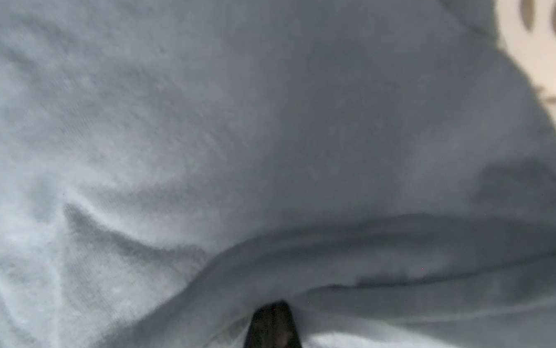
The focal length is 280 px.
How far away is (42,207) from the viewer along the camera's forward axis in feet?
0.284

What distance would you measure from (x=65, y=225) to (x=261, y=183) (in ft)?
0.205

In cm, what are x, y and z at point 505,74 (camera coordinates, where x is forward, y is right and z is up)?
(7.7, 6.3, 2.6)

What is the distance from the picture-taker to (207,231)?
0.302 feet

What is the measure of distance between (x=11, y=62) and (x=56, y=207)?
0.134ft

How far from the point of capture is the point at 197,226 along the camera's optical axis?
0.091m

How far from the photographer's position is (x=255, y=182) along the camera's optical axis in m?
0.088

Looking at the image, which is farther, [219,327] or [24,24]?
[219,327]

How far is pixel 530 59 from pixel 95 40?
0.120 m

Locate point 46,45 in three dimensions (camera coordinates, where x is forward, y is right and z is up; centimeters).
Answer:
(7.5, -6.4, 3.3)

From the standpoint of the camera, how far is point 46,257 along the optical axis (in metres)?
0.091

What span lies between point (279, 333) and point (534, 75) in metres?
0.097

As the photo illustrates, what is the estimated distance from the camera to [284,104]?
8.3cm

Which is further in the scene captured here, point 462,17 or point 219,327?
point 219,327

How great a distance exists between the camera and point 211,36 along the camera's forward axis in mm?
77

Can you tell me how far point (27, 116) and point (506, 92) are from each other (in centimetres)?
13.6

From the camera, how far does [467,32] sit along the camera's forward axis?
0.075m

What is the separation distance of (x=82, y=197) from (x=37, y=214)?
1.6cm

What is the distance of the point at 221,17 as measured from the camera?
0.248 ft

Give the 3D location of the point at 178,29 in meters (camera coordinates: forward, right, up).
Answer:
(0.075, -0.028, 0.038)
